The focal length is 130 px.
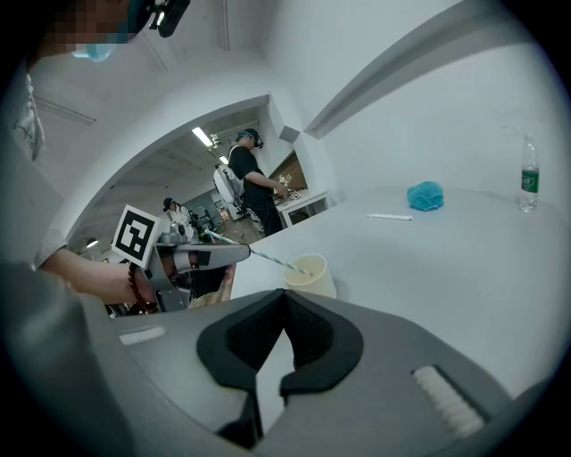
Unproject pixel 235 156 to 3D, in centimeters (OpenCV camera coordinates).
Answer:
(-50.2, -68.1, 119.9)

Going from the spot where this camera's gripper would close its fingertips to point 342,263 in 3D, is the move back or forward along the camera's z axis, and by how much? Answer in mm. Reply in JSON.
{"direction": "forward", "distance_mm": 216}

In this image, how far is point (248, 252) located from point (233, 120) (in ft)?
14.398

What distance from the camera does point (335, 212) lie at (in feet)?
2.201

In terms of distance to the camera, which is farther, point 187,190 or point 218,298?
point 187,190

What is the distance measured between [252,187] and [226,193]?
0.901 ft

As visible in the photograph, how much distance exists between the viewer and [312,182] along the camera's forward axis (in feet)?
5.513

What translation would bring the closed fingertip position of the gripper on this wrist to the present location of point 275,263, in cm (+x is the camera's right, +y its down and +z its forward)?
(-3.0, 7.6, 34.0)

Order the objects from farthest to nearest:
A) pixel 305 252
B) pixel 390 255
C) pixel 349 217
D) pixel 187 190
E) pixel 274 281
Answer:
pixel 187 190
pixel 349 217
pixel 305 252
pixel 274 281
pixel 390 255

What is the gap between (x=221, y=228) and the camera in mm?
4961

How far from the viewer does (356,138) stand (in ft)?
3.115

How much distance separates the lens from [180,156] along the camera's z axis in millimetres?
3693

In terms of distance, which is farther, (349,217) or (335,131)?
(335,131)

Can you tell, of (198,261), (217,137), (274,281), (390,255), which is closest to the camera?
(198,261)

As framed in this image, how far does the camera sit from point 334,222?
56.6 centimetres

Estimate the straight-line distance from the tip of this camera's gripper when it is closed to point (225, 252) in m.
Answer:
0.103

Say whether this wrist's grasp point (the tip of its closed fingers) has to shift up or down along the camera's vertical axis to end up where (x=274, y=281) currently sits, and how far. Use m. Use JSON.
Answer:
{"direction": "down", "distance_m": 0.104}

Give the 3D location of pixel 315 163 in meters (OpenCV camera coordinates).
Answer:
(0.344, -0.729, 1.486)

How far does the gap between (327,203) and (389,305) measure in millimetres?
1318

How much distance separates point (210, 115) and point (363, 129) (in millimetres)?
1668

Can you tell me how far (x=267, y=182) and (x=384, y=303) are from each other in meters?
1.270

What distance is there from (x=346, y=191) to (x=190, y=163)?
5629mm

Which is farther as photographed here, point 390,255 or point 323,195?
point 323,195

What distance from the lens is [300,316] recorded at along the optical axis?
3.06 inches

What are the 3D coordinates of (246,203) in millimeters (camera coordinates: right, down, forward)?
(-423, -234, 1405)

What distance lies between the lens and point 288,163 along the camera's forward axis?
2798 millimetres

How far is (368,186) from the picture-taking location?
108.2 cm
